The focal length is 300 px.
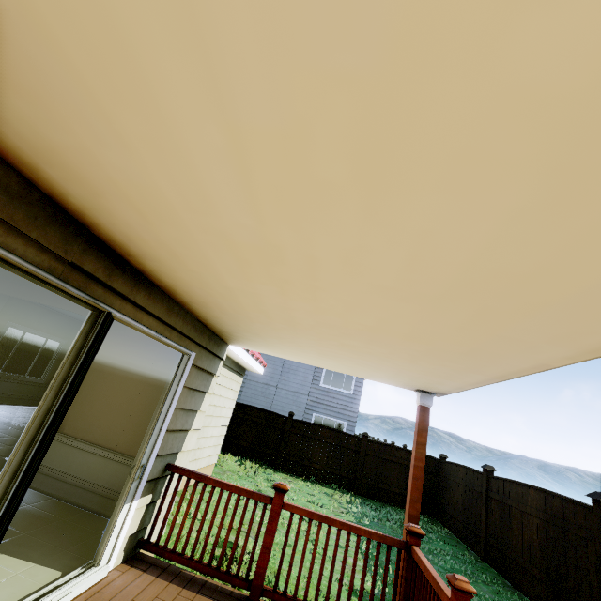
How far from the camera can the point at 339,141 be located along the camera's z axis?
0.85 m

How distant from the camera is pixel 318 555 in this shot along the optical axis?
533cm

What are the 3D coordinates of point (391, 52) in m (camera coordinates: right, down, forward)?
(0.19, -0.52, 0.62)

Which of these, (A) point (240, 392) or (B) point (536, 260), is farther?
(A) point (240, 392)

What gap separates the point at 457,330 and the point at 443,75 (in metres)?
1.53

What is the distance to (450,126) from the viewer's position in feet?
2.40

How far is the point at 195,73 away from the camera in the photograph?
78 cm

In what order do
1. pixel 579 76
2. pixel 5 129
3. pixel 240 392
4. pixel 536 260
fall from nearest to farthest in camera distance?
pixel 579 76 < pixel 536 260 < pixel 5 129 < pixel 240 392

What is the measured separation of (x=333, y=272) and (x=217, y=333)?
9.28 feet

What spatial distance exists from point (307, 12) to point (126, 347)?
5062 mm

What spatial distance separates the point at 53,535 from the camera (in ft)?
10.2

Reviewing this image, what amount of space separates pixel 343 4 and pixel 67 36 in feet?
2.36

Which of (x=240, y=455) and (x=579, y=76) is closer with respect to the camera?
(x=579, y=76)

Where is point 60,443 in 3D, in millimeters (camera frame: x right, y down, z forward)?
(-3340, 1994, 4184)

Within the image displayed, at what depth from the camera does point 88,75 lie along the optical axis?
34.0 inches

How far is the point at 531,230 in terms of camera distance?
97cm

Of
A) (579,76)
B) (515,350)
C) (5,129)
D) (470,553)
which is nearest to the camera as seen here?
(579,76)

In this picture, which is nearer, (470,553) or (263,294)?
(263,294)

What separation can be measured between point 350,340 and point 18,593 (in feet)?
10.6

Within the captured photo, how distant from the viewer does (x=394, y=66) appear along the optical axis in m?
0.65

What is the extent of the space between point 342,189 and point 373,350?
2035 mm

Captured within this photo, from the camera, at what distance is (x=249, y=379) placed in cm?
1873

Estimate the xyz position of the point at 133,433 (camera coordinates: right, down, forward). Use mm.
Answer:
(-2316, 1846, 4176)
